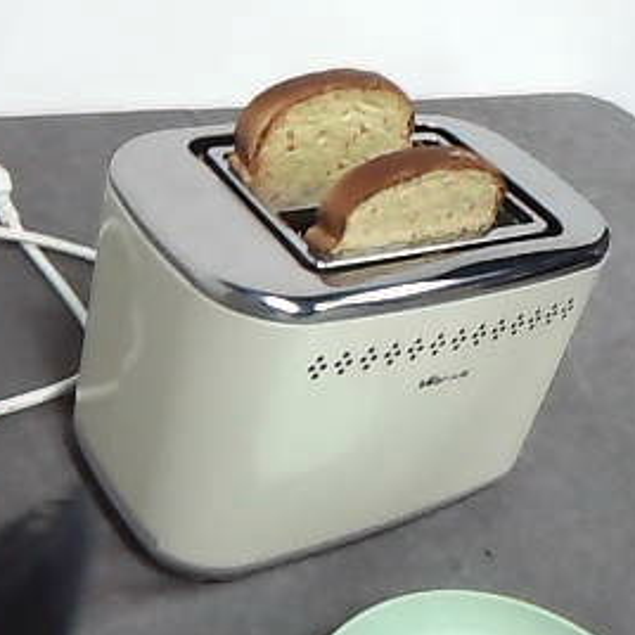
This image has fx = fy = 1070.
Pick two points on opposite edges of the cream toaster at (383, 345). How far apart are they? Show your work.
Real span ≈ 24.7 cm
Opposite edges: (83, 357), (566, 339)
Apparent span = √((566 - 83)² + (357 - 339)²) = 483 px
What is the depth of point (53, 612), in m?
0.12
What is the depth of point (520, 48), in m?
1.19
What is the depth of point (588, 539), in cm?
63.5
